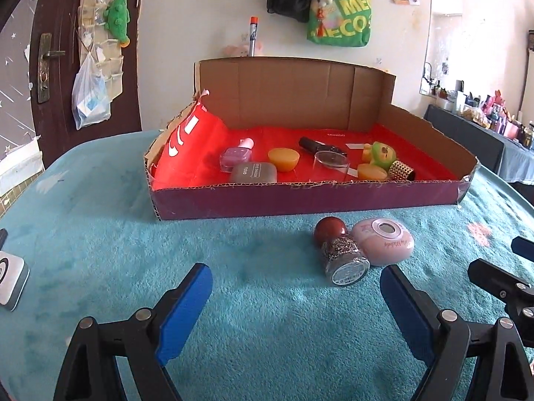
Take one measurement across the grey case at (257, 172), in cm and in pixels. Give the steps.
Actual size ≈ 4.7 cm
Edge pixels: (231, 172), (276, 172)
Apparent size = 276 - 231 = 45 px
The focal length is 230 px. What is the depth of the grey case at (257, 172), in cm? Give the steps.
Distance = focal length × actual size / apparent size = 230 × 4.7 / 45 = 24.0 cm
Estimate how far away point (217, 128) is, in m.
0.346
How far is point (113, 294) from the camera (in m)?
0.115
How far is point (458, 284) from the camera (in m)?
0.149
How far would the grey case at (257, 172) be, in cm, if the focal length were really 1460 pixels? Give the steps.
Distance = focal length × actual size / apparent size = 1460 × 4.7 / 45 = 152.5 cm
